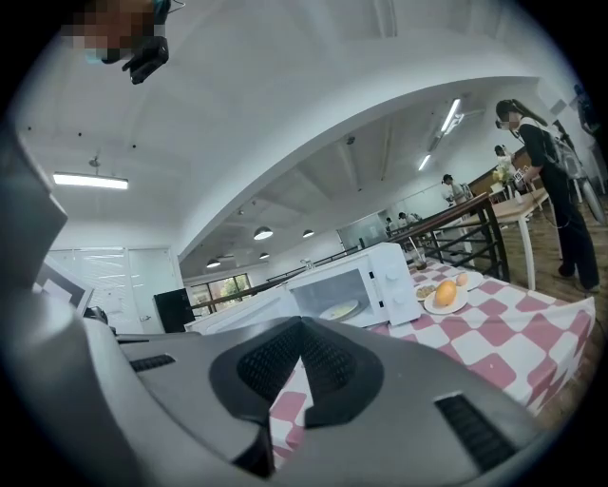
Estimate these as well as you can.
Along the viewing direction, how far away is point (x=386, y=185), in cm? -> 412.7
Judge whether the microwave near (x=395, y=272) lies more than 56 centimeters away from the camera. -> No.
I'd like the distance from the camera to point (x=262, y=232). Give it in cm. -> 335.8
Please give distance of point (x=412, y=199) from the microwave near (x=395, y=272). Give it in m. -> 5.053
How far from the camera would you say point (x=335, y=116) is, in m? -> 1.105
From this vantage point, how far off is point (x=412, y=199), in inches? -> 151.5
